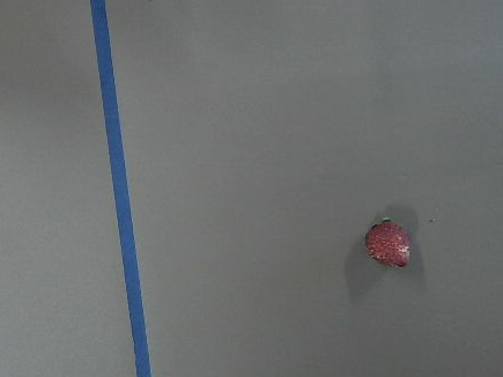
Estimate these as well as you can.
- From this photo, how wide is the small red strawberry?
- 2.9cm
